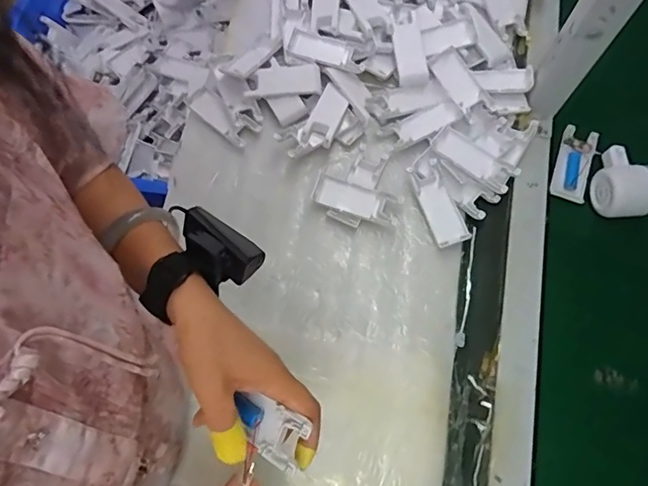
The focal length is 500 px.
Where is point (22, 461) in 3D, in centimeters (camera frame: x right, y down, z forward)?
(-15.1, 10.9, 24.6)

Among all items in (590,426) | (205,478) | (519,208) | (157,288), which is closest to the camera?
(157,288)

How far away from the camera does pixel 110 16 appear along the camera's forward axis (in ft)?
2.742

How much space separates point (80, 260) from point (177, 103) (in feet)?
1.706

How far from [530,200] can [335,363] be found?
12.19 inches

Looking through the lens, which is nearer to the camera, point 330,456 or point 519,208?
point 330,456

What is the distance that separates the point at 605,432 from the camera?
1.774ft

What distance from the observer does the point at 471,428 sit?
515mm

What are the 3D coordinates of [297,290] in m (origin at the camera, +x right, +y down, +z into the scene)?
(-0.030, 0.053, 0.563)

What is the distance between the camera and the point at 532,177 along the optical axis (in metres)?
0.617

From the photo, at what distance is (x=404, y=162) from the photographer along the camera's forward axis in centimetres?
61.6

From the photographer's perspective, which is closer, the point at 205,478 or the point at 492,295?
the point at 205,478

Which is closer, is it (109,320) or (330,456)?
(109,320)

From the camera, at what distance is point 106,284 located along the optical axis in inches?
11.80

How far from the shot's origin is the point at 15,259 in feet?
0.809

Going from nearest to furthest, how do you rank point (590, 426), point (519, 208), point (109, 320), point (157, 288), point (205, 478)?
point (109, 320) → point (157, 288) → point (205, 478) → point (590, 426) → point (519, 208)

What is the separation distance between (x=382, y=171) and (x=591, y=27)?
0.850 ft

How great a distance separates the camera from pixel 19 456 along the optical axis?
245mm

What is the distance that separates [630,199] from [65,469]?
597 millimetres

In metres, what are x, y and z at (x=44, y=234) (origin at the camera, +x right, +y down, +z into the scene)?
(-0.151, -0.005, 0.260)

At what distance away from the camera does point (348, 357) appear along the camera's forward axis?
1.759 ft

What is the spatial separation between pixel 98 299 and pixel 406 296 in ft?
1.130

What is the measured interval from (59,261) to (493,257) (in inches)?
18.04
